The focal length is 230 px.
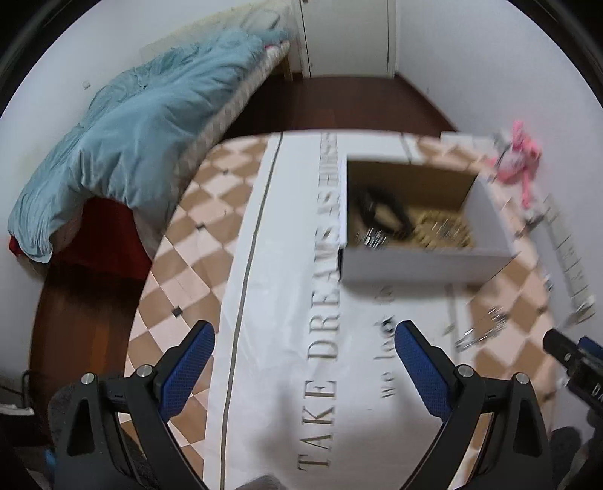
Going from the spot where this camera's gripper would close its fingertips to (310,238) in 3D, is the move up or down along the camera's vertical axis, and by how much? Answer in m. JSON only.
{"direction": "up", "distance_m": 0.055}

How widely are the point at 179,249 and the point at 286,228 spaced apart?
5.92 inches

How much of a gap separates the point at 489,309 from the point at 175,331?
361 mm

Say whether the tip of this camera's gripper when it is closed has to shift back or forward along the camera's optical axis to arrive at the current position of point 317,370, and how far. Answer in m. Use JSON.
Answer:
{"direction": "forward", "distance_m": 0.065}

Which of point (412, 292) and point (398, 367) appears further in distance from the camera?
point (412, 292)

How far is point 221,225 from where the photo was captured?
296 millimetres

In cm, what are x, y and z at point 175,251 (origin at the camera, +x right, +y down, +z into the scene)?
(-17.5, -0.6, 28.4)

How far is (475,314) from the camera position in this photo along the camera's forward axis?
19.7 cm

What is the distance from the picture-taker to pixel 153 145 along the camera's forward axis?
0.31 meters

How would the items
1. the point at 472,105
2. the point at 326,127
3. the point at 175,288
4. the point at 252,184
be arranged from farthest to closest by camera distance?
the point at 326,127 > the point at 472,105 > the point at 252,184 > the point at 175,288

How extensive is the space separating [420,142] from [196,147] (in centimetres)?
48.1

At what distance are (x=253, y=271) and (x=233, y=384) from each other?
12.5 cm

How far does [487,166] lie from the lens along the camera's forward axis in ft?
1.03

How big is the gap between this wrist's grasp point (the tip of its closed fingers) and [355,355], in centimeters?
10.2

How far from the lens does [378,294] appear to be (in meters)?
0.23

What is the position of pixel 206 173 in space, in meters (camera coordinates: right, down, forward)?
(-0.170, -0.146, 0.366)

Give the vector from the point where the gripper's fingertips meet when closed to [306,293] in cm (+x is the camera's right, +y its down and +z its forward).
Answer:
(0.4, 0.3, 10.6)

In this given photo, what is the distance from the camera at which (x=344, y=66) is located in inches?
65.78

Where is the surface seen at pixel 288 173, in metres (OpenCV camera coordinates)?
(-0.022, -0.126, 0.335)

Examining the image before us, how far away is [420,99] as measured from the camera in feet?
4.46

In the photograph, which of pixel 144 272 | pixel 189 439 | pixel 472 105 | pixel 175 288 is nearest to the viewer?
pixel 189 439

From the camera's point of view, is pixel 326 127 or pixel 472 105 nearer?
pixel 472 105

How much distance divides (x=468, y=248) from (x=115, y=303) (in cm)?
114.2

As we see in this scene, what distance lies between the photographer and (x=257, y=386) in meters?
0.19

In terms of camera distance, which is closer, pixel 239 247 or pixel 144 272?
pixel 239 247

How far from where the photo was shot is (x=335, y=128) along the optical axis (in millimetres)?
1191

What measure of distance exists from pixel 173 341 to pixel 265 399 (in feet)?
0.40
